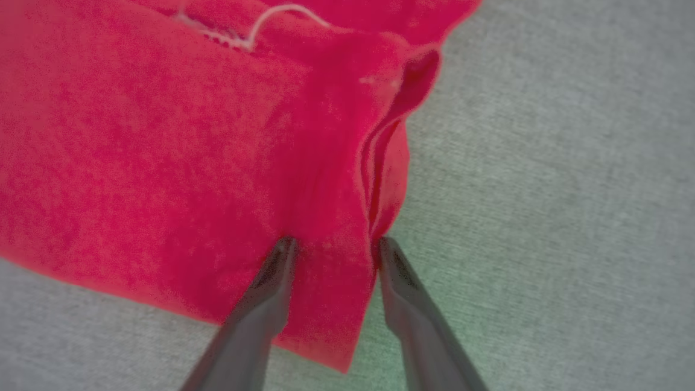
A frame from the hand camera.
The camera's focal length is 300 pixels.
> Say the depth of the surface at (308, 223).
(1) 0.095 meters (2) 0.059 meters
1
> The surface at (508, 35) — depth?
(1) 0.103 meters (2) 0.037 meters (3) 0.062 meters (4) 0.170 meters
1
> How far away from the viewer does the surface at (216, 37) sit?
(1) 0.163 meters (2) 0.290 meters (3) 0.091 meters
3
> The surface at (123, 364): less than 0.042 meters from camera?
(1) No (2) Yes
1
